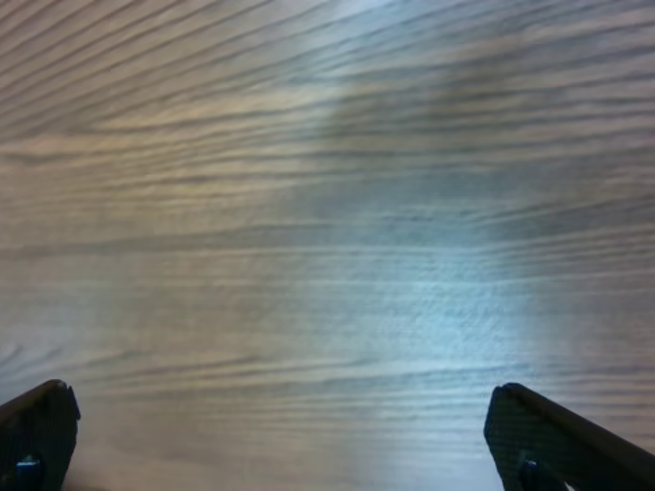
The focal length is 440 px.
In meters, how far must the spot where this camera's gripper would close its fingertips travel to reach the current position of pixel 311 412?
0.22

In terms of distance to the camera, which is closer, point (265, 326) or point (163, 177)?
point (163, 177)

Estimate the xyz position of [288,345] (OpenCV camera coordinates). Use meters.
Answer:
(-0.025, 0.063, 0.278)

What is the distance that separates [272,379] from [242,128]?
168 millimetres

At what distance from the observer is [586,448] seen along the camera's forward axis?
71 mm

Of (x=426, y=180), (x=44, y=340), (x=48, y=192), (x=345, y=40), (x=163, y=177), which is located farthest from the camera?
(x=44, y=340)

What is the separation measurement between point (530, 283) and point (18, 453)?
0.702ft

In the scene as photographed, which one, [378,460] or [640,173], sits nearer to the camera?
[640,173]

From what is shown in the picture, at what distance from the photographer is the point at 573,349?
0.23 metres

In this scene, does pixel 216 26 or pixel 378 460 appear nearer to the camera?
pixel 216 26

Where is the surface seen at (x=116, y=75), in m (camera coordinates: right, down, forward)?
(-0.111, -0.090, 0.221)

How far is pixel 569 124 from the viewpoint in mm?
188

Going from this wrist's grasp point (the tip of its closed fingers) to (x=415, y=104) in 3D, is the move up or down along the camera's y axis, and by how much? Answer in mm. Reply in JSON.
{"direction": "up", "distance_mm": 96}

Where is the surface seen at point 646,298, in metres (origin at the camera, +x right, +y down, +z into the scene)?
(0.142, 0.024, 0.214)

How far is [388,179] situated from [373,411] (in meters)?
0.15

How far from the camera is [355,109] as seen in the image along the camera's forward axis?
20.4cm

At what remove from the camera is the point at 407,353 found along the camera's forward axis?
0.26m

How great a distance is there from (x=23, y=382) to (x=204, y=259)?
0.26 meters

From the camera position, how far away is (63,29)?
216mm

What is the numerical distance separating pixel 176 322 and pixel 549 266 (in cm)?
22.3

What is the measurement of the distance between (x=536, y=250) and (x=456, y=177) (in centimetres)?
5.1

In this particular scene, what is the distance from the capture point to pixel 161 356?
0.31 m

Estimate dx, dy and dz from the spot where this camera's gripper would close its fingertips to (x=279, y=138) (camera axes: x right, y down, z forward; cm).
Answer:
(-1.4, -8.7, 12.3)

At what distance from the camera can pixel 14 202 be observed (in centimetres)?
27.9

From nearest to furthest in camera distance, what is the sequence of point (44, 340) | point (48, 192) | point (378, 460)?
point (48, 192), point (378, 460), point (44, 340)

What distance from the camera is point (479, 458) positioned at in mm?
283

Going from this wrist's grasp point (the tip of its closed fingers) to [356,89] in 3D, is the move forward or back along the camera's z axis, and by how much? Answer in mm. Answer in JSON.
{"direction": "forward", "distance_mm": 105}
